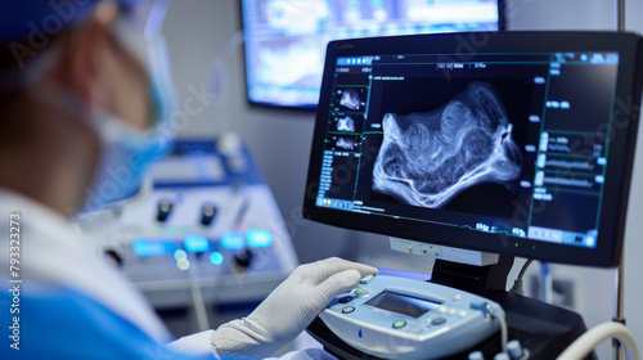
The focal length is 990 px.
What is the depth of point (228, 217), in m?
1.722
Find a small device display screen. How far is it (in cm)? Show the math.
Position in the image: (403, 304)
Edges: (367, 301), (435, 307)
Apparent size = √((435 − 367)² + (307 − 301)²) = 68 px
Actual size ≈ 7.4 cm
Depth = focal length × actual size ÷ apparent size = 990 × 7.4 ÷ 68 = 107.7 cm
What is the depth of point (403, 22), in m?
1.549
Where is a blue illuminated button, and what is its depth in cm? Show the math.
Position in the image: (152, 247)
Edges: (131, 247), (175, 247)
Apparent size = 175 − 131 = 44 px
Actual size ≈ 7.1 cm
Depth = focal length × actual size ÷ apparent size = 990 × 7.1 ÷ 44 = 159.8 cm
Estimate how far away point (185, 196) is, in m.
1.827
